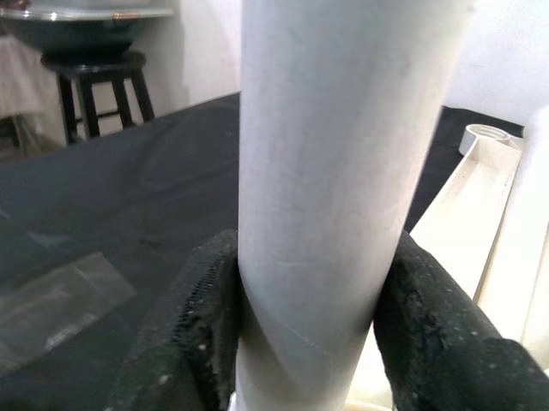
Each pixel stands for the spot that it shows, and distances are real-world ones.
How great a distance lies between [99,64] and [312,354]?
924mm

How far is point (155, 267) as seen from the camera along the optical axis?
23.8 cm

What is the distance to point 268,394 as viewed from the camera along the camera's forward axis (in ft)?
0.276

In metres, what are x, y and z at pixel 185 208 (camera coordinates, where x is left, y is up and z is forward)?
(0.075, -0.006, 0.294)

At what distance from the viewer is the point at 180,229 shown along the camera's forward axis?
10.69 inches

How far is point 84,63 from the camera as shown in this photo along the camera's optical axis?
2.668 ft

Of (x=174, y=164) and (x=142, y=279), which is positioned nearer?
(x=142, y=279)

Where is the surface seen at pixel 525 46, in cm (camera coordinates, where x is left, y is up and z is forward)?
(-37.6, 23.3, 51.9)

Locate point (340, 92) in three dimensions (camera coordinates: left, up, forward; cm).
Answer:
(-0.9, 1.6, 5.0)

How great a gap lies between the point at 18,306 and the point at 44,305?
1.6cm

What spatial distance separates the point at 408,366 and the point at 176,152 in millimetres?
341

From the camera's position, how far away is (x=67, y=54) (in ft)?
2.704

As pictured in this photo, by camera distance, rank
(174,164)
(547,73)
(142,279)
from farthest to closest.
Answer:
(547,73), (174,164), (142,279)

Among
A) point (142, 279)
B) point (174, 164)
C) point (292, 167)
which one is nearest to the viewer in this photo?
point (292, 167)

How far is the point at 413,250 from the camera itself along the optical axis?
0.075 metres

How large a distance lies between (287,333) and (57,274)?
0.214 m

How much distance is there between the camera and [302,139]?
5.3cm

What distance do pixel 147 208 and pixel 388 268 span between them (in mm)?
252

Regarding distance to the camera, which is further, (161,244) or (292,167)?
(161,244)

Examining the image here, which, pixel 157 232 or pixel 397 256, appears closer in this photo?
pixel 397 256

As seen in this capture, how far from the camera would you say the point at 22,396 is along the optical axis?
16.8 cm

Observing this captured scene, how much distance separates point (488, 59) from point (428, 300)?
630 mm

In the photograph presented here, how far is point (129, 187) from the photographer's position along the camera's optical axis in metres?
0.309
